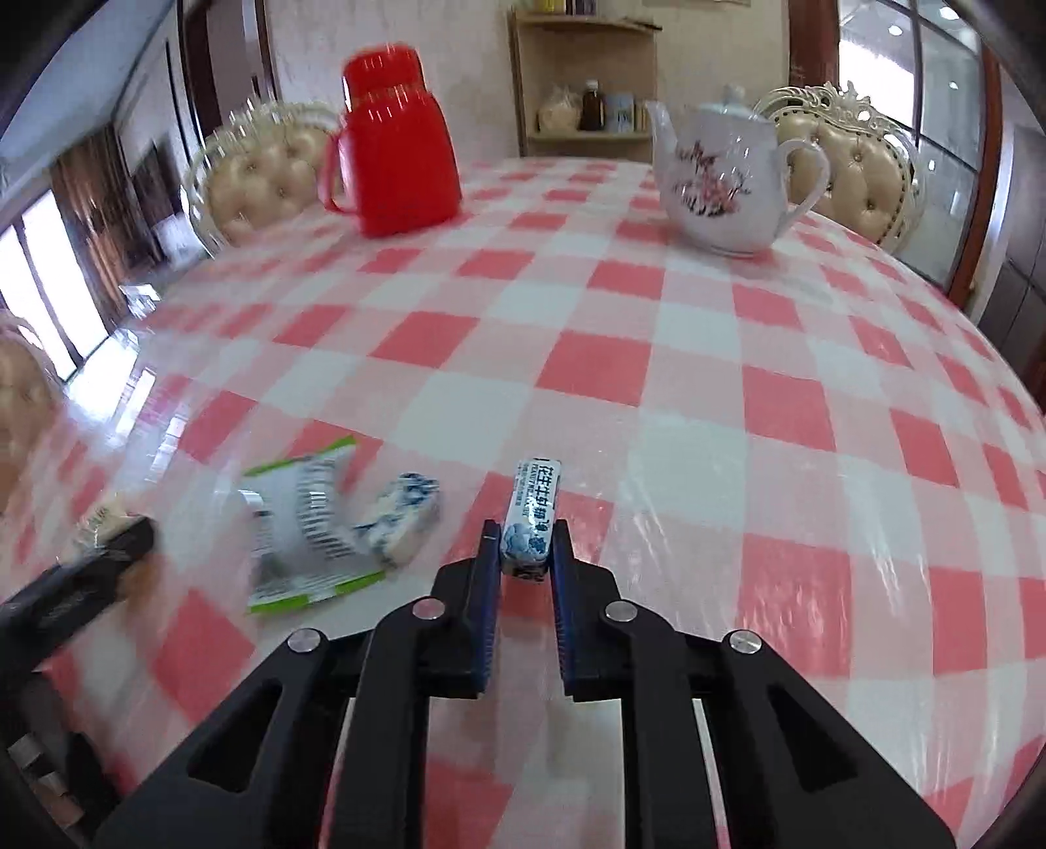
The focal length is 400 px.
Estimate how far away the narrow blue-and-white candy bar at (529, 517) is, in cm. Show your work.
True size ≈ 1.4 cm
Opposite edges: (506, 514), (554, 521)
Size in pixels = √((554 − 506)² + (521 − 514)²) = 49 px
Distance from the camera = focal length × true size ÷ size in pixels = 400 × 1.4 ÷ 49 = 11.4 cm
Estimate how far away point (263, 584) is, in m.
0.125
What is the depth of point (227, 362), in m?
0.259
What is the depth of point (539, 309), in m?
0.258
